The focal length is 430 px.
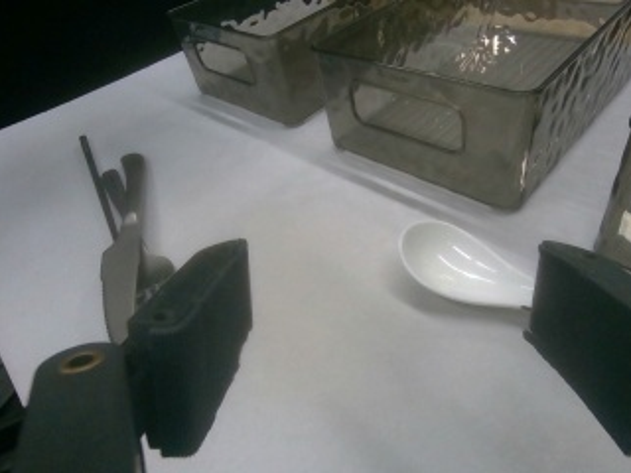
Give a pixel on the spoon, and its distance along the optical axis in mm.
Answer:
(456,265), 217 mm

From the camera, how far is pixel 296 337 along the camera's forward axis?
0.215 meters

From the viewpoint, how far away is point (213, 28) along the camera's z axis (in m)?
0.350

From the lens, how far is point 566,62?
0.205m

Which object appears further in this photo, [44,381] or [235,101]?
[235,101]

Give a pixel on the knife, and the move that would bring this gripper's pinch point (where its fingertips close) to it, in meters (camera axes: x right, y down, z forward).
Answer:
(119, 270), offset (-0.130, 0.013, 0.144)

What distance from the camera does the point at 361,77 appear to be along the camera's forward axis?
261mm

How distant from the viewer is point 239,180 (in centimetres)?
32.4

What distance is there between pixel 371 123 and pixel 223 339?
0.740 ft

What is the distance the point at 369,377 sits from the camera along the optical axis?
0.192 m

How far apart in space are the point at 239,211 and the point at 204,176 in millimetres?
61

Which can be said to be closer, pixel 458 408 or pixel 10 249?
pixel 458 408

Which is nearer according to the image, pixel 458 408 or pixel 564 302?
pixel 564 302

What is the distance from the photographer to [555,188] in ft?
0.825

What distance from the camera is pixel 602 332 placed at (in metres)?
0.073

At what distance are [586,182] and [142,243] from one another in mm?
280

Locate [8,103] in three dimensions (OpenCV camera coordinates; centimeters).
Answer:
(-51.7, -22.6, 76.9)

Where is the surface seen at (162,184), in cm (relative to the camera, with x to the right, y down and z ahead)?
(-11.6, -4.0, 34.0)

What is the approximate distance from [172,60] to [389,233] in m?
0.409
